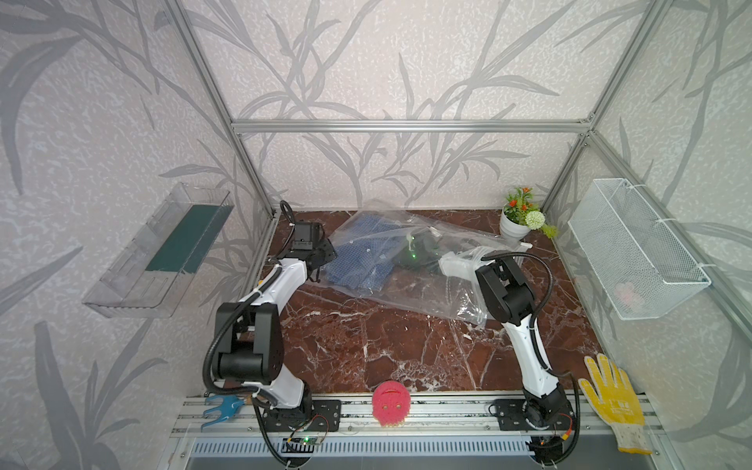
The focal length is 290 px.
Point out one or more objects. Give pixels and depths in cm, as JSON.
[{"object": "potted flower plant", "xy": [519, 216], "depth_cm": 103.1}]
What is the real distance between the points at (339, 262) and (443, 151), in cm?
55.1
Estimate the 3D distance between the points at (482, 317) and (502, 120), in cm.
66.4
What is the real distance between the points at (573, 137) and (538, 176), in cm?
18.1
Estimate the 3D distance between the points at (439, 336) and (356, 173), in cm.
67.4
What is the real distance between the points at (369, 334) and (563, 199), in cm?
91.8
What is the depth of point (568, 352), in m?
0.862
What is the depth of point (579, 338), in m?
0.885
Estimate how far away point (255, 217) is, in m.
1.174
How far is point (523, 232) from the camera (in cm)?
107.2
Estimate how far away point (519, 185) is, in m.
1.188
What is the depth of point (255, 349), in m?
0.454
